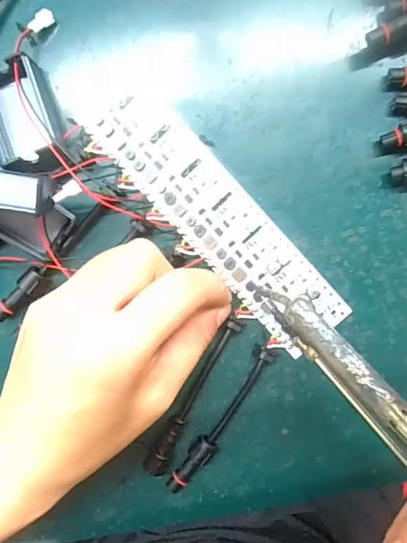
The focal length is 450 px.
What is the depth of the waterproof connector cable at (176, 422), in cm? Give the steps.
Opposite edges: (234, 315), (150, 475)
Physical span ≈ 9.9 cm
Span in the image = √((234 - 150)² + (475 - 315)²) = 181 px
Depth = focal length · physical span / span in the image = 450 · 9.9 / 181 = 24.6 cm
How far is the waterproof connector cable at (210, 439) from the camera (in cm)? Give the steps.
Opposite edges: (275, 339), (173, 492)
Physical span ≈ 10.1 cm
Span in the image = √((275 - 173)² + (492 - 339)²) = 184 px
Depth = focal length · physical span / span in the image = 450 · 10.1 / 184 = 24.7 cm
